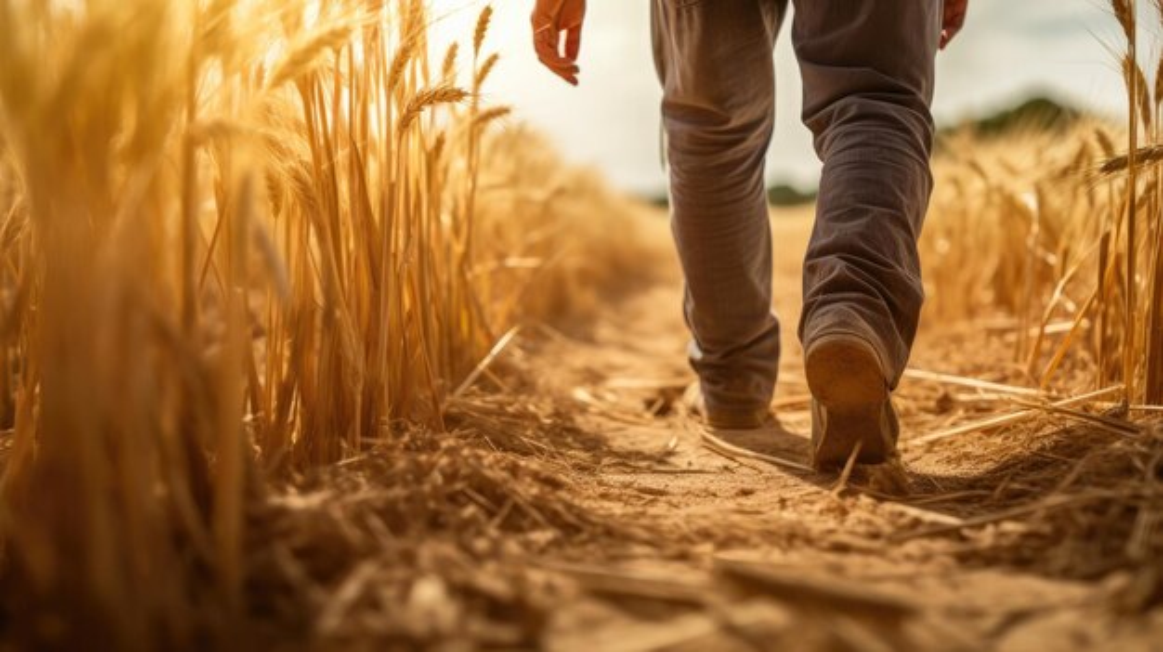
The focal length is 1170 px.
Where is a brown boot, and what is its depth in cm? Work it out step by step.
Pixel: (849, 402)
Edge pixels: (836, 335), (862, 463)
Apparent span = √((862 - 836)² + (463 - 335)²) = 131 px
Actual span ≈ 17.0 cm
Distance = focal length × actual span / apparent span = 1170 × 17.0 / 131 = 151.8 cm
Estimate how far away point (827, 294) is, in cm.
152.4
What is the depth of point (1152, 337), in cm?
168.4
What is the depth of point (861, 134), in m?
1.566
